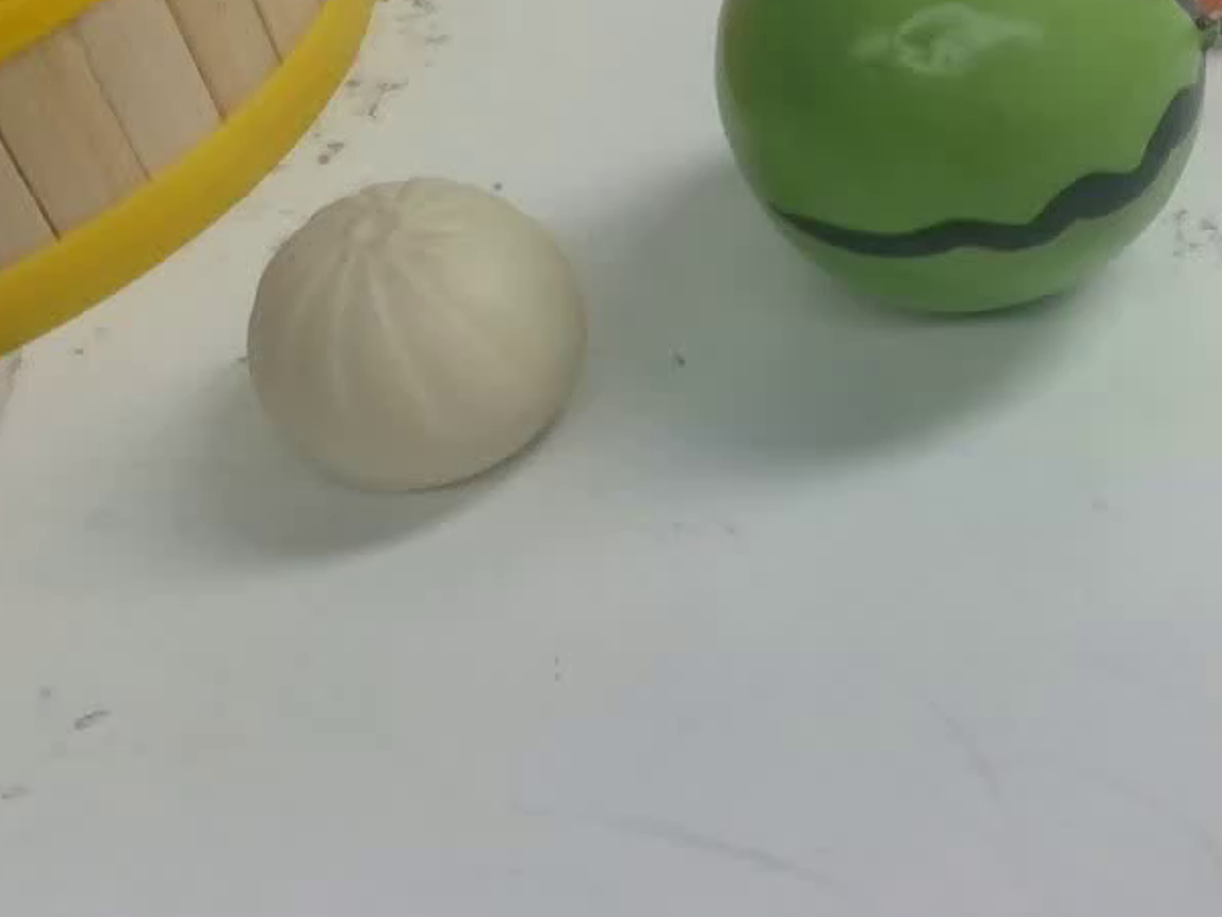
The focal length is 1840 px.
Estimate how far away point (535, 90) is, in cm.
36.2
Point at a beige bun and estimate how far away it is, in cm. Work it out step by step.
Location: (415, 330)
Endpoints: (259, 397), (572, 272)
Size in the image = √((572 - 259)² + (397 - 272)²) = 337 px
True size ≈ 5.0 cm
Depth = focal length · true size / size in the image = 1840 · 5.0 / 337 = 27.3 cm
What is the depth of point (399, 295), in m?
0.27
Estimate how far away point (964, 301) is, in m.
0.28
